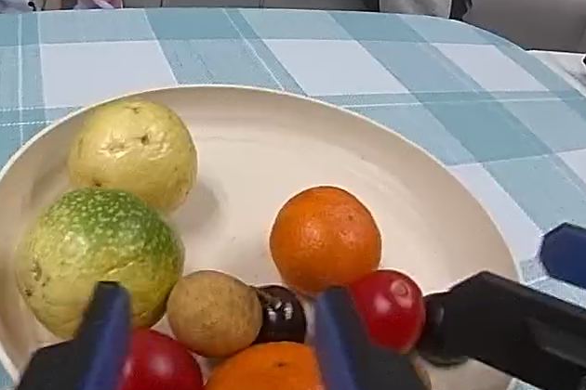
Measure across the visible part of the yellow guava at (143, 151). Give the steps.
Actual size ≈ 4.5 cm
Edge pixels: (73, 132), (197, 166)
Apparent size = √((197 - 73)² + (166 - 132)²) = 129 px
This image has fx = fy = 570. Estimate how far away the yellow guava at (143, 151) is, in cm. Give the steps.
Distance from the camera = focal length × actual size / apparent size = 570 × 4.5 / 129 = 19.9 cm
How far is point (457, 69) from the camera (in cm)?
40.3
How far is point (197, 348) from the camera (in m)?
0.155
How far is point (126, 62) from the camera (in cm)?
33.5
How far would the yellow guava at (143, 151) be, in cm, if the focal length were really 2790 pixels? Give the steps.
Distance from the camera = focal length × actual size / apparent size = 2790 × 4.5 / 129 = 97.3 cm
